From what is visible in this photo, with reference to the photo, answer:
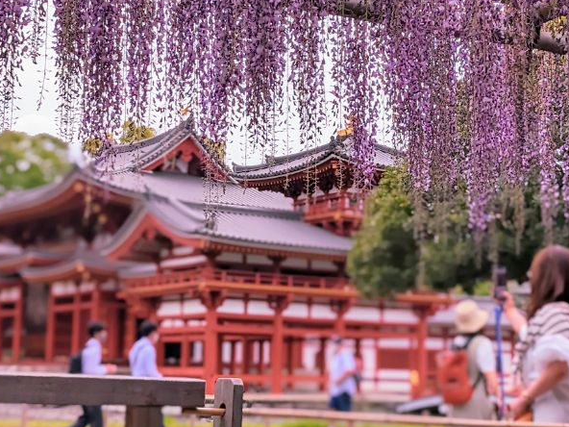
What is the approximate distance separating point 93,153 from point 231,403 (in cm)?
134

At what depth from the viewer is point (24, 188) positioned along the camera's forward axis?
110 ft

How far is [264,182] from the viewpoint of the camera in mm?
4408

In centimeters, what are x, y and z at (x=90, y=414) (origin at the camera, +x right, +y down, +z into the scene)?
(-182, 189, 987)

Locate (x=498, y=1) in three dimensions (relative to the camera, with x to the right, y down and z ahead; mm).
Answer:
(779, -772, 3759)

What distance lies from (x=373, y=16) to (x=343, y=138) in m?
0.63

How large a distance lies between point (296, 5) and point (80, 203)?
19957mm

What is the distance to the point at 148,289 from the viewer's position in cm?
1824

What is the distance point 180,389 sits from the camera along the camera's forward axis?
8.73 ft

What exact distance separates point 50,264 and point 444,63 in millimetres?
20704

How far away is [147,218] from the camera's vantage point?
59.1ft

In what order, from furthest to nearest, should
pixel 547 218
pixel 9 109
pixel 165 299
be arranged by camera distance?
pixel 165 299, pixel 547 218, pixel 9 109

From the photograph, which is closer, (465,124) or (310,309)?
(465,124)

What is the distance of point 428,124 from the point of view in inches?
152

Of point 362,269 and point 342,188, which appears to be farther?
point 362,269

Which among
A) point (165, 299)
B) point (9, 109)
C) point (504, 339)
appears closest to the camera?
point (9, 109)

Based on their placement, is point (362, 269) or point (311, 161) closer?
point (311, 161)

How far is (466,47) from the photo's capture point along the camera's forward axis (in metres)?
3.80

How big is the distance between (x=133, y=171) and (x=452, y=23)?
4.74 ft

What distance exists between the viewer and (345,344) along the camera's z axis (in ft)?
64.5

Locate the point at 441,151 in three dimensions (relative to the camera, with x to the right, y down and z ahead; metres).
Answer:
(0.60, -0.24, 3.96)

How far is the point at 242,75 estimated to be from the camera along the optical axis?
3407mm

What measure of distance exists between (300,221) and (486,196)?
13.1m
